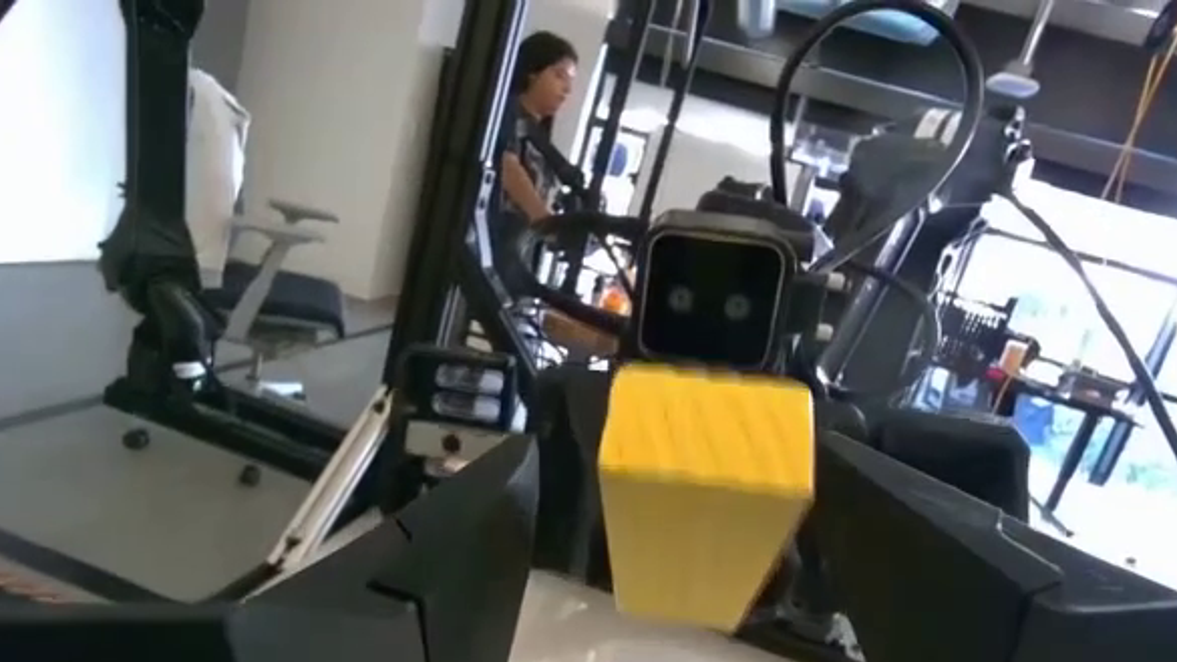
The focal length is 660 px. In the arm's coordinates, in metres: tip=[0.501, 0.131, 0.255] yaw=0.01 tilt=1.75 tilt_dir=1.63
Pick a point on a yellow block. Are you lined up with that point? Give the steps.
Yellow block: pixel (709, 431)
Spot straight below the gripper: (656, 572)
Offset right in the image ≈ -0.002 m
Offset up in the image ≈ -0.013 m, ignoring height (the point only appears above the landing spot because of the viewpoint)
Image right, in the arm's axes = (cos(yaw), sin(yaw)) = (cos(0.01), sin(0.01)) = (1.000, 0.010)
Image up, in the arm's axes = (-sin(yaw), cos(yaw)) = (-0.010, 1.000)
Move = offset right · image right + offset up · image up = -0.002 · (1.000, 0.010) + (-0.013) · (-0.010, 1.000) = (-0.002, -0.013) m
New position = tip + move = (0.501, 0.131) + (-0.002, -0.013) = (0.499, 0.118) m
Length of the move = √((-0.002)² + (-0.013)²) = 0.013 m
Lined up (within 0.02 m)? 0.013 < 0.02, so yes
